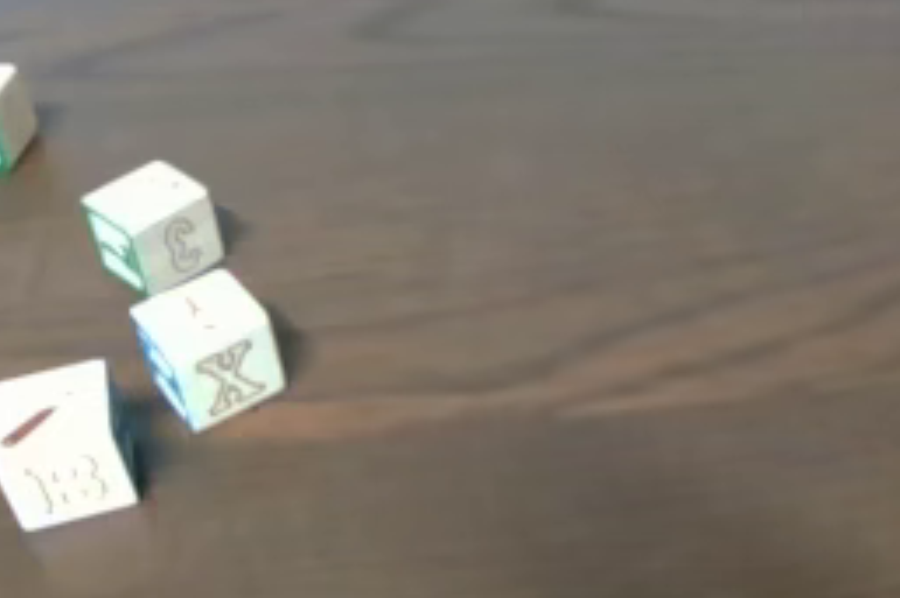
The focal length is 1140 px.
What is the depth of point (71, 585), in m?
0.288
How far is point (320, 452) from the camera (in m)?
0.320
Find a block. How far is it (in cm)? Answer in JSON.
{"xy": [64, 473], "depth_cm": 29.3}
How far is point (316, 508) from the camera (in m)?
0.305
